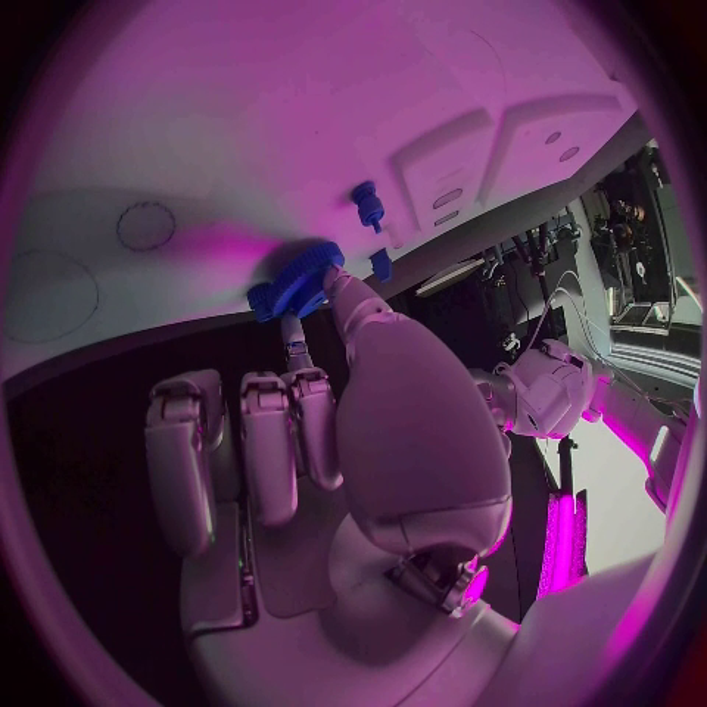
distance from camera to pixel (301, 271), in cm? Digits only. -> 12.5
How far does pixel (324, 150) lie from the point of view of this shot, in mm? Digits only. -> 61
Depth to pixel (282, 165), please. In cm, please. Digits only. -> 5.9
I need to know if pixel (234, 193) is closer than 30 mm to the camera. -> No.
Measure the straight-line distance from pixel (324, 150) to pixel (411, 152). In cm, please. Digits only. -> 4.4
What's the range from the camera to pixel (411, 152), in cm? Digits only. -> 7.4
